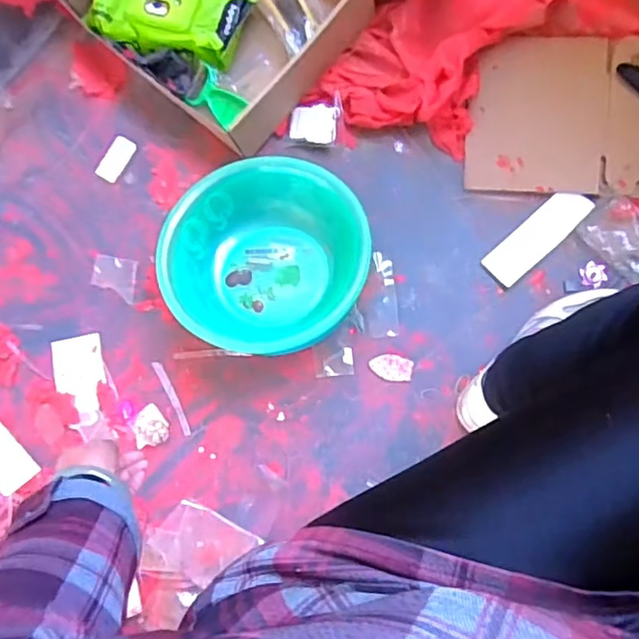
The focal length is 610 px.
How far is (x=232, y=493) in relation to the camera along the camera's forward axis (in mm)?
774

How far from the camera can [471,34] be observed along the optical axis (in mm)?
797

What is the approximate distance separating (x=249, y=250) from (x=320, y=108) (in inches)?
8.80

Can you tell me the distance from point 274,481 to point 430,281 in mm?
327

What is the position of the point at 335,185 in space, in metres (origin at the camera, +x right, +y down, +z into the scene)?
(0.020, -0.154, 0.721)

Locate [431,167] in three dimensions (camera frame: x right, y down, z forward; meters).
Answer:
(0.148, -0.198, 0.810)

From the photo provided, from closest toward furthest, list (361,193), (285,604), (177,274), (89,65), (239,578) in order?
1. (285,604)
2. (239,578)
3. (177,274)
4. (361,193)
5. (89,65)

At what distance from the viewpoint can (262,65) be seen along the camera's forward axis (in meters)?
0.866

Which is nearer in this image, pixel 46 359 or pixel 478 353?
pixel 478 353

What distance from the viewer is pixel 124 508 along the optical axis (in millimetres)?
493

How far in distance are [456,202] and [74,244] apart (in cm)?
53.0

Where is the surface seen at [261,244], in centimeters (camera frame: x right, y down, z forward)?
(-7.2, -9.3, 77.6)

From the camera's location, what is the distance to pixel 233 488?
77.5 centimetres

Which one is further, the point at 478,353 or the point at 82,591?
the point at 478,353

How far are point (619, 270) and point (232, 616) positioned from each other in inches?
25.14

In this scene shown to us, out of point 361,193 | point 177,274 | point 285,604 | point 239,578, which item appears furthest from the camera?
point 361,193

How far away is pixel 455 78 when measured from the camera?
774mm

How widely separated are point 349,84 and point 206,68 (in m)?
0.193

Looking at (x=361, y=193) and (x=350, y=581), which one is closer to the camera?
(x=350, y=581)

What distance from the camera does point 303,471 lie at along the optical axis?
762mm

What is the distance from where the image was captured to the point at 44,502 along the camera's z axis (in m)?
0.453

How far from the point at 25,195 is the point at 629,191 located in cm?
81.7

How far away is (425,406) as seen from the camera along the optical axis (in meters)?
0.750
